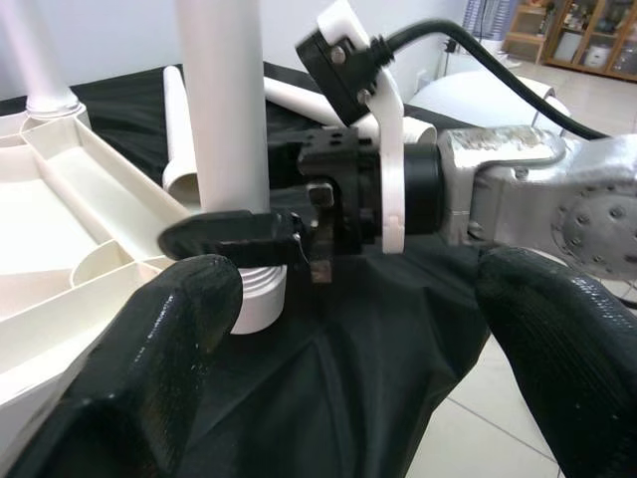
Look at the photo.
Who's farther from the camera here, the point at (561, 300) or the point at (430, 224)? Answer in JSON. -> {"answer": "point at (430, 224)"}
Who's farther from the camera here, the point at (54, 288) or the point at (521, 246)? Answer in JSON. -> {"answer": "point at (54, 288)"}
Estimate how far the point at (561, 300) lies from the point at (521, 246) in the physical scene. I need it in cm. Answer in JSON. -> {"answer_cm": 11.3}
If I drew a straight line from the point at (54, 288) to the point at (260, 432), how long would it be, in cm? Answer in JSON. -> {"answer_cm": 13.9}
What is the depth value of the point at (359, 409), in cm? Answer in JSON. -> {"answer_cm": 19.8}
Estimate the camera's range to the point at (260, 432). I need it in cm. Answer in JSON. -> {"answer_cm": 18.4}
